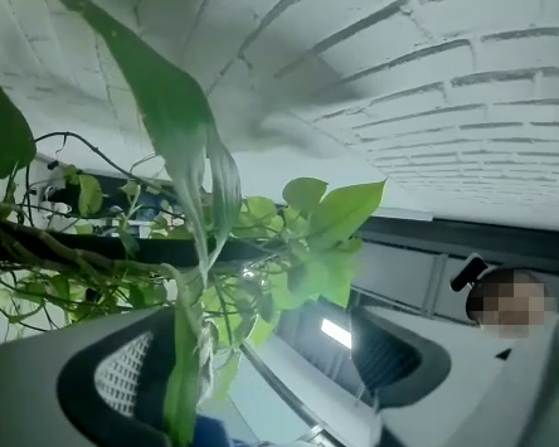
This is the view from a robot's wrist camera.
Between the spot at pixel <110, 272> and the spot at pixel <336, 57>, the nearer to the camera turns out to be the spot at pixel <336, 57>.
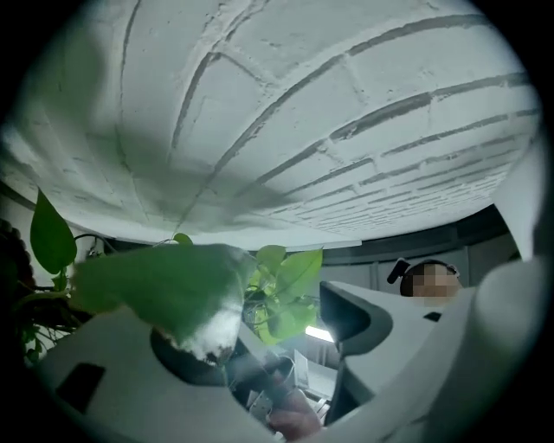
Between the spot at pixel <265, 105> and the spot at pixel <346, 241>, the nearer to the camera turns out to be the spot at pixel <265, 105>.
